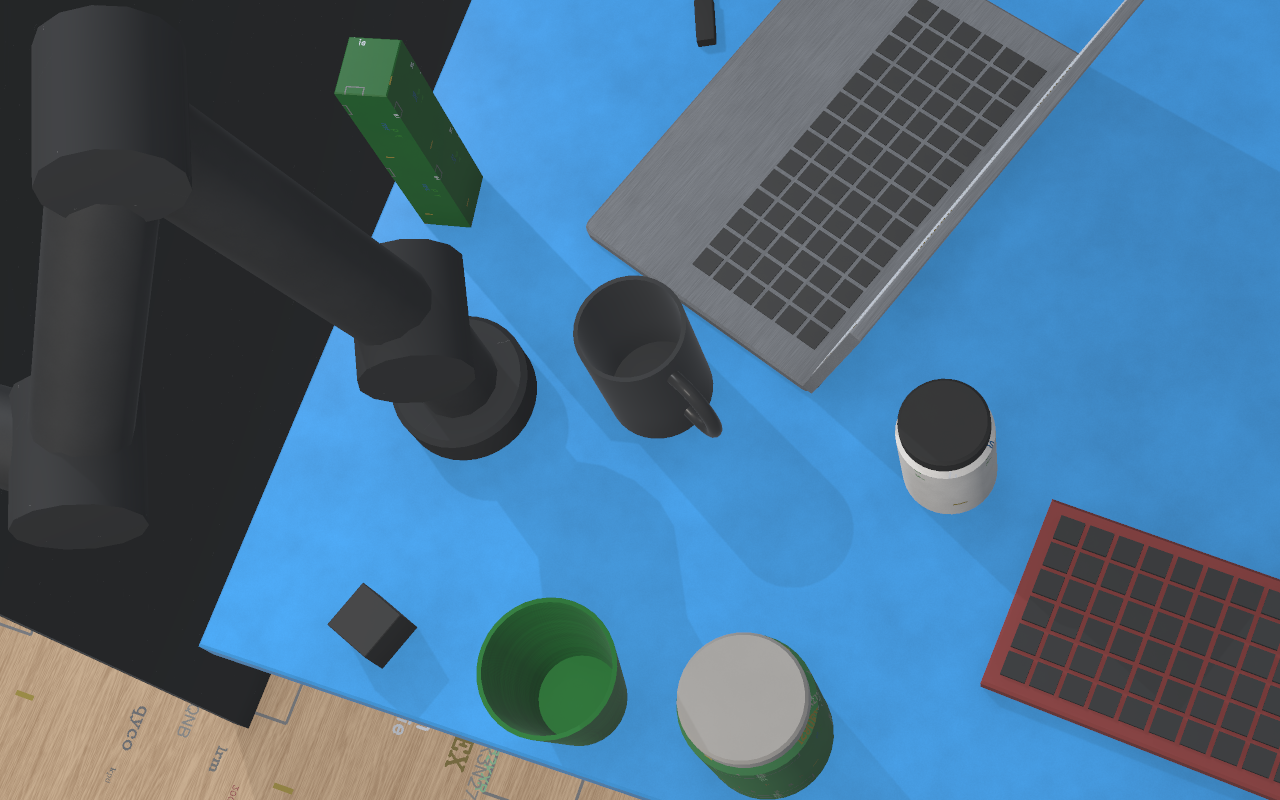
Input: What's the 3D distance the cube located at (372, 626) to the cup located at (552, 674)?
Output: 124 mm or so.
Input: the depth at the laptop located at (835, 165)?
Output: Approximately 1278 mm.
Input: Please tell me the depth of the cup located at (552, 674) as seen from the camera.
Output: Close to 1196 mm.
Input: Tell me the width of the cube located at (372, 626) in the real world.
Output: About 48 mm across.
